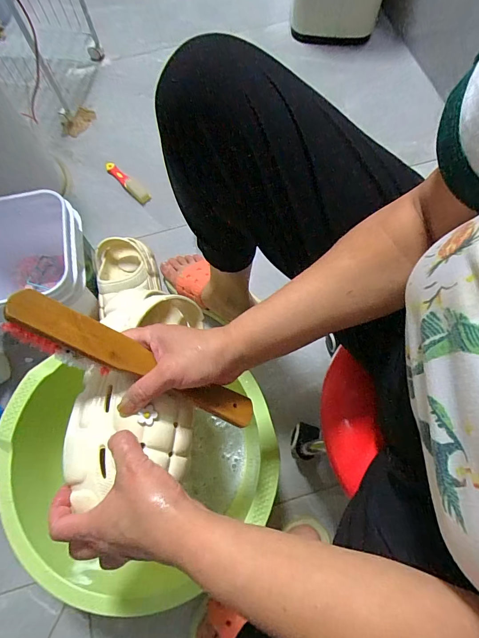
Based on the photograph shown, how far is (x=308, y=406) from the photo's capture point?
659mm

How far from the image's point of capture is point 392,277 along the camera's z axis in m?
0.30

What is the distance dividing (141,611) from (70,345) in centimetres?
35.5

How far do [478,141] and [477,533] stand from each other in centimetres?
21.7

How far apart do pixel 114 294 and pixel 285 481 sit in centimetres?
45.5

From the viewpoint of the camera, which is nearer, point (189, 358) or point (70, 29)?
point (189, 358)

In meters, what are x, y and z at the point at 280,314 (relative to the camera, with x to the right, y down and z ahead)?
(0.037, -0.004, 0.314)

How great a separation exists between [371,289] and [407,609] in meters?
0.22

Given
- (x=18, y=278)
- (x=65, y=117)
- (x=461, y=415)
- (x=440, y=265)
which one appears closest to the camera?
(x=461, y=415)

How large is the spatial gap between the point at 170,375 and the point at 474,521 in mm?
229

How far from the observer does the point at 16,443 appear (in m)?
0.49

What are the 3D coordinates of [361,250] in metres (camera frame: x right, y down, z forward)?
(0.107, -0.060, 0.306)

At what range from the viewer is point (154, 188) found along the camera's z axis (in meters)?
0.82

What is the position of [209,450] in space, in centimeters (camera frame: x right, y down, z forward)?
(-5.2, 22.3, 59.2)

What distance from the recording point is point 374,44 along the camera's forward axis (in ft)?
3.15

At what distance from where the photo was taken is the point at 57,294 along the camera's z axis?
54.2cm

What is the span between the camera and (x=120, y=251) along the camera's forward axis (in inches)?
29.04

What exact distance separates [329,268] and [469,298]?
0.14 meters

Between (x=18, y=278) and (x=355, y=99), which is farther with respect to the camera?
(x=355, y=99)

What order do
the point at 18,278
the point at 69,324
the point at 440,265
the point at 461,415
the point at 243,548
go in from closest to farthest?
the point at 461,415 < the point at 440,265 < the point at 243,548 < the point at 69,324 < the point at 18,278

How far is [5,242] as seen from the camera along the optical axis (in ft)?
2.19

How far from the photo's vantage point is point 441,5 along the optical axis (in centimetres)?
89.1

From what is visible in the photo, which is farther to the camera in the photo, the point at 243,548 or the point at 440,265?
the point at 243,548
